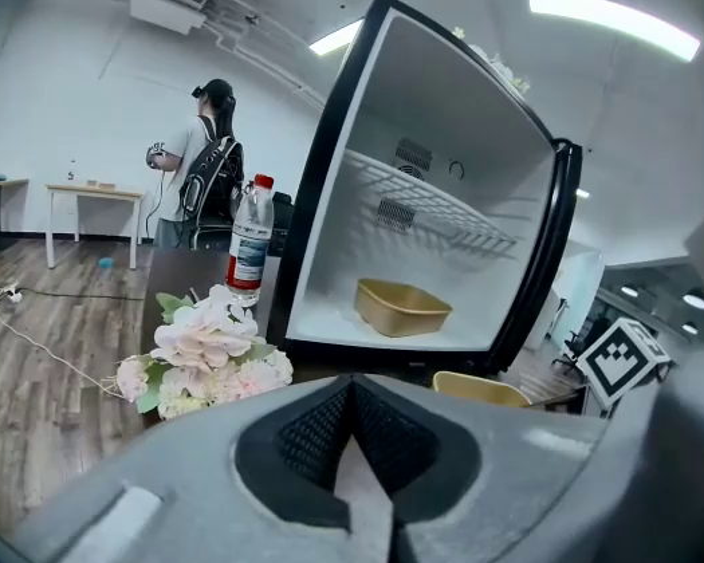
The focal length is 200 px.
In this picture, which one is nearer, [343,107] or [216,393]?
[216,393]

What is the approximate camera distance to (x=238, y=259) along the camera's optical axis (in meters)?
0.304

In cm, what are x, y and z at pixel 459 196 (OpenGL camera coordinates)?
(27.1, 21.4, -45.2)

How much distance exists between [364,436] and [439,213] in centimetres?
37.4

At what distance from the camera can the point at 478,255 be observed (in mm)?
406

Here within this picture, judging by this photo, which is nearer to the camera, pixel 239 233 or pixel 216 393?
pixel 216 393

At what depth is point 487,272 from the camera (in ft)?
1.242

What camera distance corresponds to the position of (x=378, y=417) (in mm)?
83

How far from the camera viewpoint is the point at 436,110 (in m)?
0.289

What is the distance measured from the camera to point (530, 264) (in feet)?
0.995

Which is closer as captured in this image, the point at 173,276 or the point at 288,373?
the point at 288,373

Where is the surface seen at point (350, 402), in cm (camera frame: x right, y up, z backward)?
(-0.1, -6.6, -10.0)

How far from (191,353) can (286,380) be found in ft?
0.316

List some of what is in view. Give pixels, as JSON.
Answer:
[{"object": "water bottle", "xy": [248, 237]}]

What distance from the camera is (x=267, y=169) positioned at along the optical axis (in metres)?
2.994

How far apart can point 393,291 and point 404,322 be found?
125mm

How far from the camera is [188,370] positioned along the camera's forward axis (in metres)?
0.120

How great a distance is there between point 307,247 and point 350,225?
233mm
